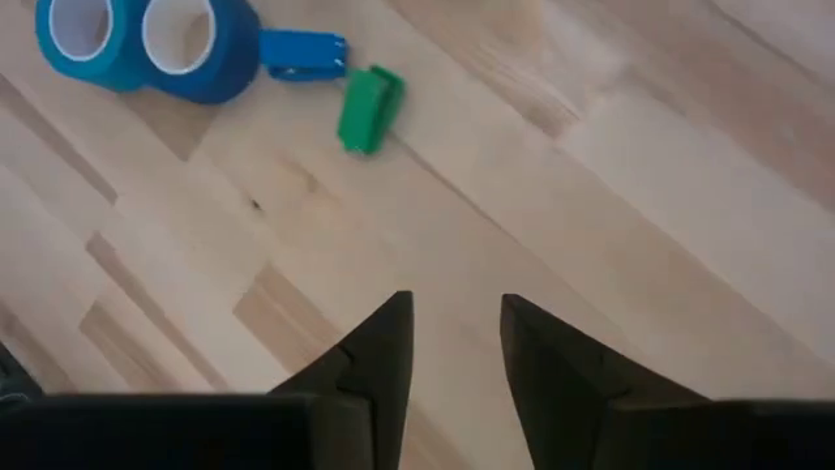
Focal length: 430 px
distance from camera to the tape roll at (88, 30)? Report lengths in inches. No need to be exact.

9

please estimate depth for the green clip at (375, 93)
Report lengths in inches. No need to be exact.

7

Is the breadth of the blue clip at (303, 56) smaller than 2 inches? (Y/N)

Y

